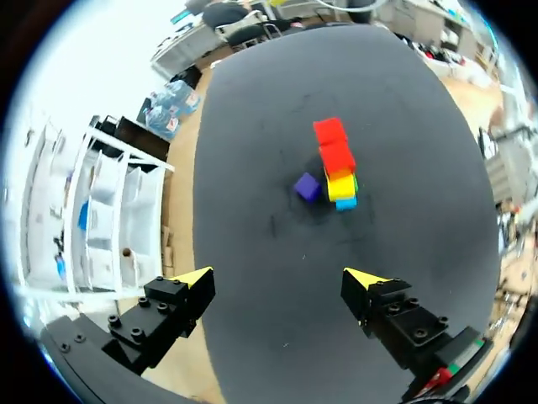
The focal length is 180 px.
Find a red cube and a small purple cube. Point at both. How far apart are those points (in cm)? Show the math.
Red cube: pixel (329, 130), depth ≈ 17.2 cm
Small purple cube: pixel (307, 187), depth ≈ 26.0 cm
Gap in the image plane ≈ 5.5 cm
Depth gap = 26.0 - 17.2 = 8.8 cm
Straight-line distance = √(gap in the image plane² + depth gap²) = √(5.5² + 8.8²) = 10.4 cm
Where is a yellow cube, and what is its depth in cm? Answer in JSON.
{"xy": [340, 188], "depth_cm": 18.6}
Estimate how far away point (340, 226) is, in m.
0.262
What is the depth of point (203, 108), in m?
0.430
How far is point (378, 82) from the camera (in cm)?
27.8
